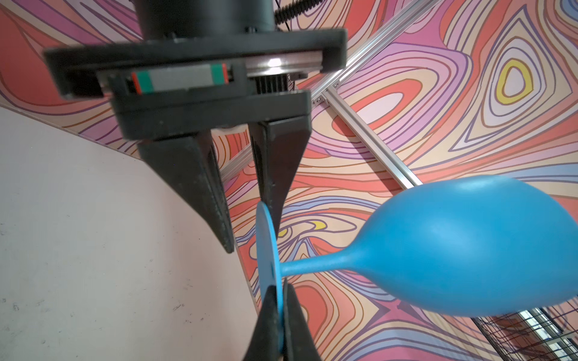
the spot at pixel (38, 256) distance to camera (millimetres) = 241
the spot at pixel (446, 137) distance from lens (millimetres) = 459
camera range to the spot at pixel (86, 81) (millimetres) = 65
